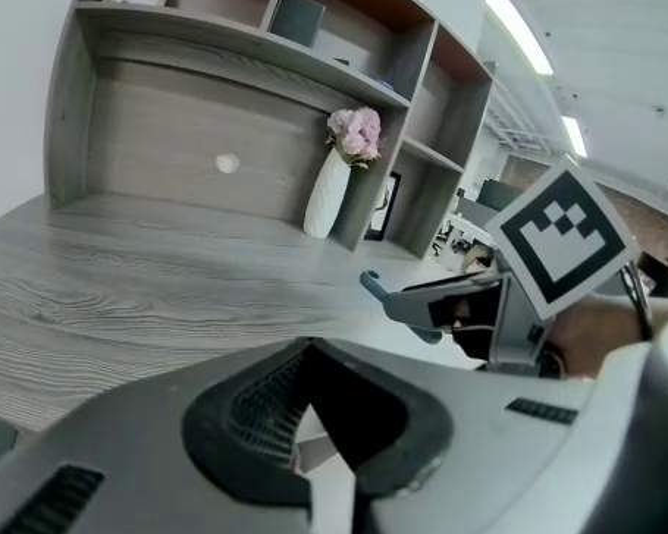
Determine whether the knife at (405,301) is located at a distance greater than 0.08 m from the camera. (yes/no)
Yes.

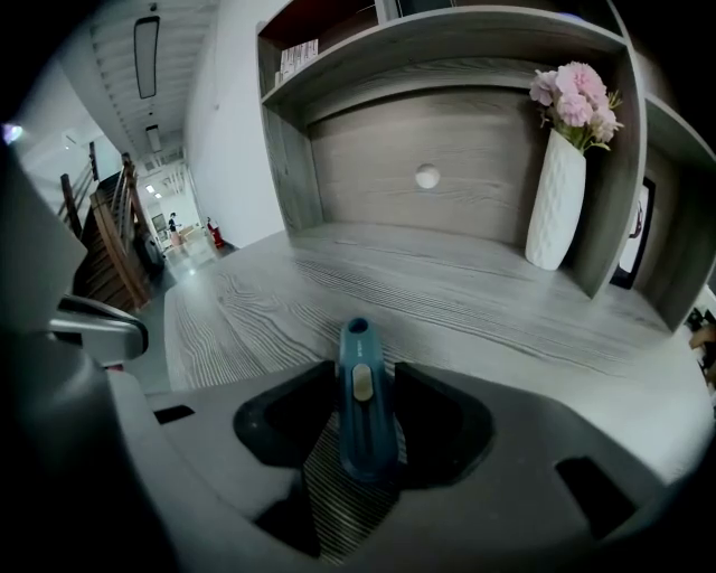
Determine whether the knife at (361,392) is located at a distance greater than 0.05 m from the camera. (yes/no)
Yes.

